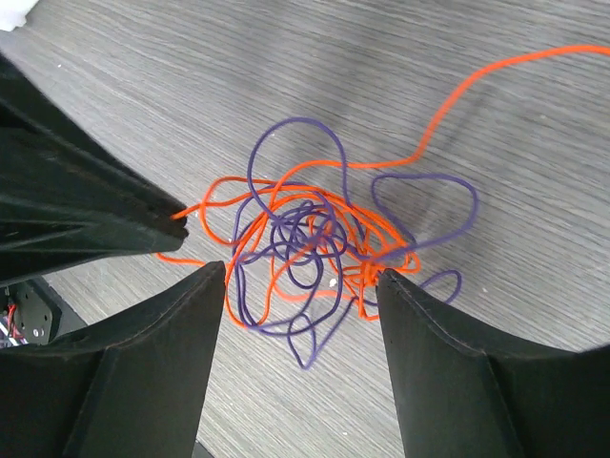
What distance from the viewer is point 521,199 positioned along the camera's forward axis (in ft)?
0.547

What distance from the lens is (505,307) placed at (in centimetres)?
17.6

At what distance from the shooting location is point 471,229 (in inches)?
7.05

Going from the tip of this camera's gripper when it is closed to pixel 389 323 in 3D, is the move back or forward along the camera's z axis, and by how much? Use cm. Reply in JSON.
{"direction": "back", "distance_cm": 2.3}

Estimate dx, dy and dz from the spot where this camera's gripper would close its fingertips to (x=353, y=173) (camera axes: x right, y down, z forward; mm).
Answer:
(28, -48, 56)

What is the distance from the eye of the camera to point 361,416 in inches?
8.79

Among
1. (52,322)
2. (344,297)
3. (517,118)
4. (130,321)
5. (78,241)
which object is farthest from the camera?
(52,322)

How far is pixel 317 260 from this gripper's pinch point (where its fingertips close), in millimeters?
69

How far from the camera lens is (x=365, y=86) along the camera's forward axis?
195 mm

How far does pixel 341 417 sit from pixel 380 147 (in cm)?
16.4

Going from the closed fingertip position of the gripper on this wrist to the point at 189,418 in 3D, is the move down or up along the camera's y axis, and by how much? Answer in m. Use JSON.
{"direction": "down", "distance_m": 0.037}

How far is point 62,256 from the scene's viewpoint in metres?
0.131

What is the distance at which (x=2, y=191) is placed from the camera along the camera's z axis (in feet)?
0.274

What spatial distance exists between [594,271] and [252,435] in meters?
0.239

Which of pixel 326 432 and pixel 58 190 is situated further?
pixel 326 432

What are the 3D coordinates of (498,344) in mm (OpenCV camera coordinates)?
(37, 22, 71)

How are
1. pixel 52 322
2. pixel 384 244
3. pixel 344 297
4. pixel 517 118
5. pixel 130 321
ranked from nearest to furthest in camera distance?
pixel 130 321, pixel 517 118, pixel 384 244, pixel 344 297, pixel 52 322

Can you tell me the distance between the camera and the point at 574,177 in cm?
15.6

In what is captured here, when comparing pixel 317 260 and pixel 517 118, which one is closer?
pixel 517 118

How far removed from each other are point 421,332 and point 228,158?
18.8 centimetres

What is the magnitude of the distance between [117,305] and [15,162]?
280mm

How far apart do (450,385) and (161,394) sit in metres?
0.064

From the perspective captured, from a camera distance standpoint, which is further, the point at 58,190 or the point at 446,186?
the point at 446,186

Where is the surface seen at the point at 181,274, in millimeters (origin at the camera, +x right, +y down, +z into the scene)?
(-96, 35, 286)

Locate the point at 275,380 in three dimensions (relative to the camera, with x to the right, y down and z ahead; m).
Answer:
(-0.021, 0.103, 0.253)

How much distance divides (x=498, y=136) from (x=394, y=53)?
0.066 meters

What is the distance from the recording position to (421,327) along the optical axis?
9.3 centimetres
